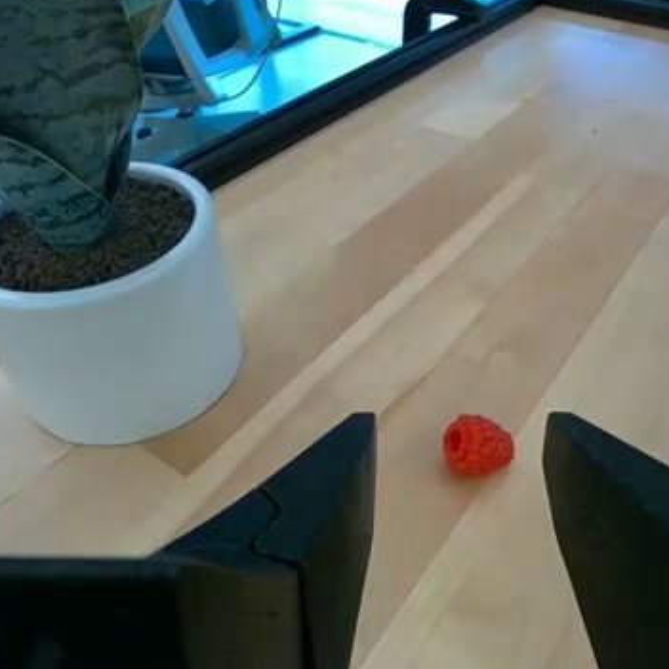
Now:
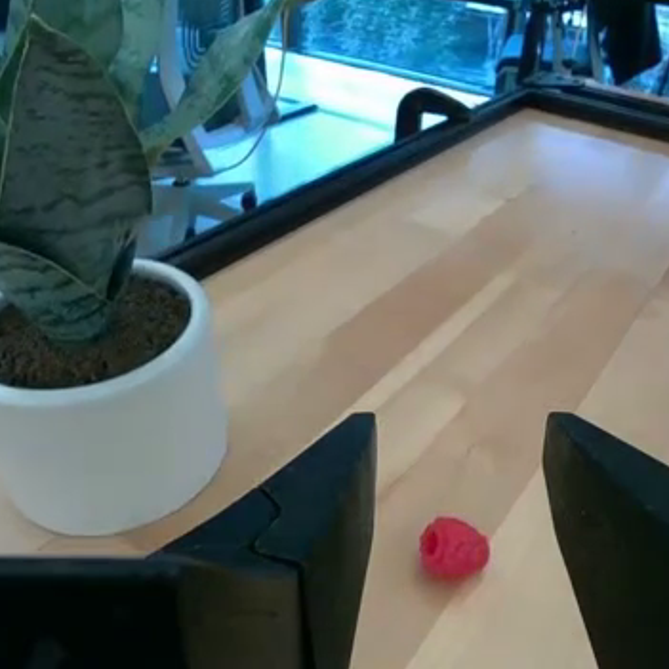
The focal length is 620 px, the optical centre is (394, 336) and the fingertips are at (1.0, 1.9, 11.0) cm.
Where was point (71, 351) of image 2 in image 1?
[72, 256]
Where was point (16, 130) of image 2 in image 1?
out of view
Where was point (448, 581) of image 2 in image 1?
[473, 478]
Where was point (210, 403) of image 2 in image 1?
[219, 310]
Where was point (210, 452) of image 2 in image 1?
[224, 362]
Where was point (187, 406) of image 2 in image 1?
[196, 310]
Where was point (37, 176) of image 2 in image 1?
[11, 47]
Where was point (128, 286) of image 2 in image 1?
[127, 189]
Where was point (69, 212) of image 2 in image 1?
[53, 93]
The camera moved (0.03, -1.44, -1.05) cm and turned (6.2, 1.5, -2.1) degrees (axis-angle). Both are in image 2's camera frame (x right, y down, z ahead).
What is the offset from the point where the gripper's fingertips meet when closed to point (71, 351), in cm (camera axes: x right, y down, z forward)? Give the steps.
Match in image 1: (72, 256)
Lens distortion: small
Without the rotation = (72, 256) rotated by (-6.2, -1.5, 2.1) degrees = (56, 311)
Disparity in y = 311 − 351 = -40 px
Pixels from centre = 311 − 336 = -25 px
Depth = (focal length × move down − pixels from centre × move ahead) ÷ disparity = (620 × (-1.44) − (-25) × (-1.05)) ÷ (-40) = (-892.8 − 26.25) ÷ (-40) = -919.05 ÷ (-40) = 23.0 cm
Right of the camera = (x − centre x) × depth ÷ focal length = (71 − 394) × 23.0 ÷ 620 = -12.0 cm
Down from the camera = (y − centre y) × depth ÷ focal length = (351 − 336) × 23.0 ÷ 620 = 0.6 cm
From the fingertips = (right, down, depth) − fingertips = (-12.0, 0.6, 23.0) − (1.0, 1.9, 11.0) = (-13.0, -1.3, 12.0) cm
Would closing now pinch that exact spot? no
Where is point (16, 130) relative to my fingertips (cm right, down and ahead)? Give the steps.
Match in image 1: out of view, so can't triangulate
Depth by eye ≈ 14.8 cm
Right of the camera = (x − centre x) × depth ÷ focal length = (16 − 394) × 14.8 ÷ 620 = -9.0 cm
Down from the camera = (y − centre y) × depth ÷ focal length = (130 − 336) × 14.8 ÷ 620 = -4.9 cm
From the fingertips = (right, down, depth) − fingertips = (-9.0, -4.9, 14.8) − (1.0, 1.9, 11.0) = (-10.0, -6.8, 3.8) cm
Would closing now pinch that exact spot? no
